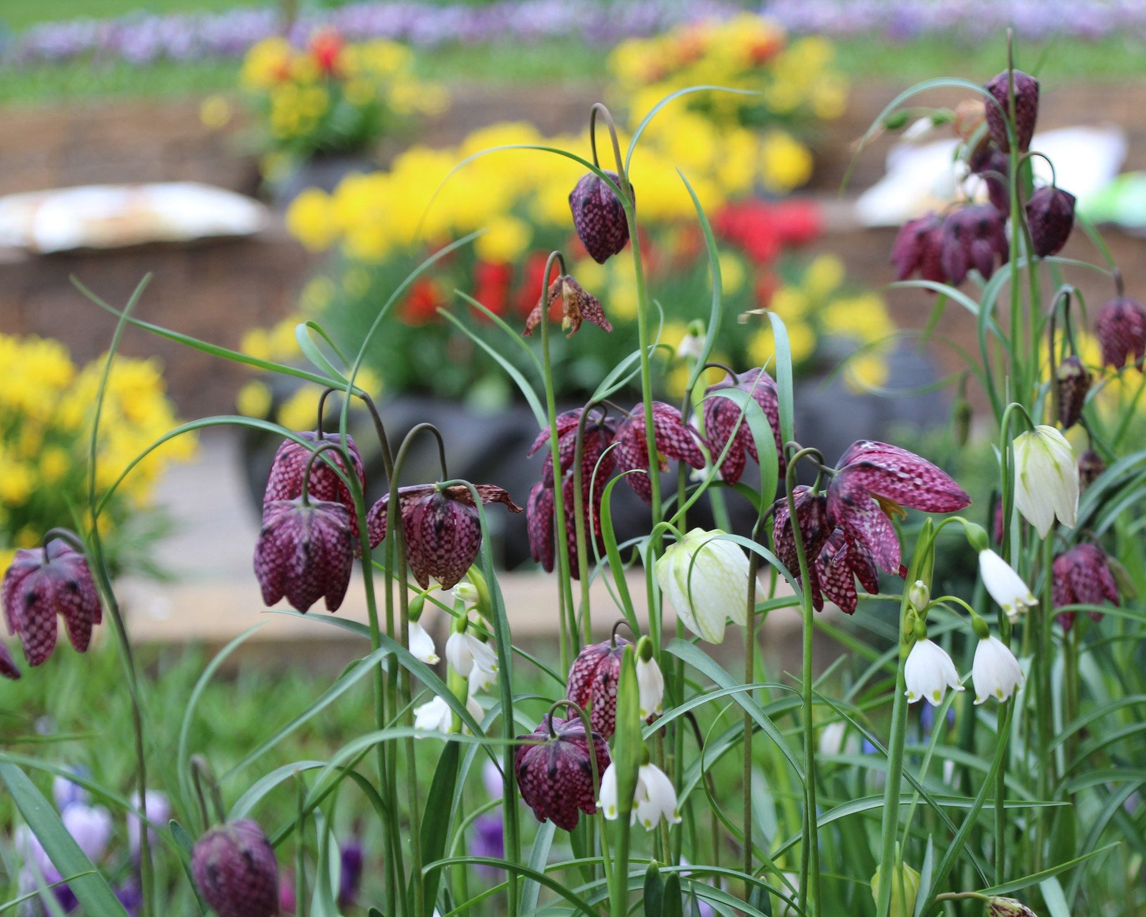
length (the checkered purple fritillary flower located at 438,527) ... 0.05 m
